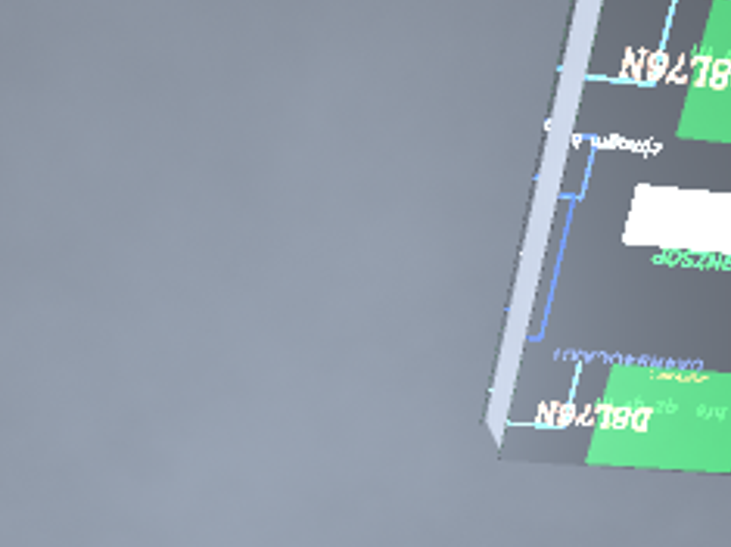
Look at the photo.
The spot at (13, 371) sits 31 centimetres from the camera.
The nearer to the camera, of the spot at (636, 156) and the spot at (409, 358), is the spot at (636, 156).
The camera is separated from the spot at (455, 212) by 31 centimetres.
